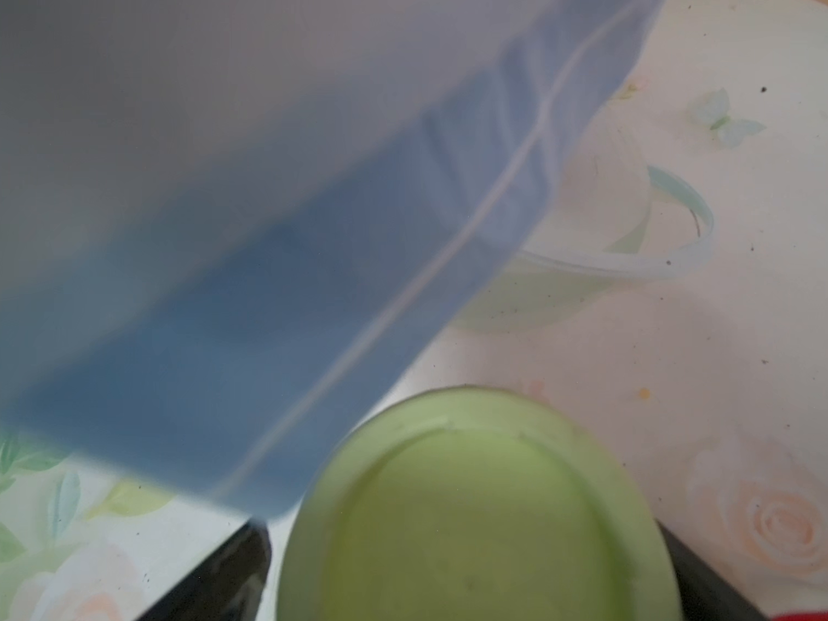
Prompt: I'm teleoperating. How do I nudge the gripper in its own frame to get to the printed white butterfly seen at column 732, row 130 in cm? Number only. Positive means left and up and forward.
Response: (-18.9, 8.5, 21.3)

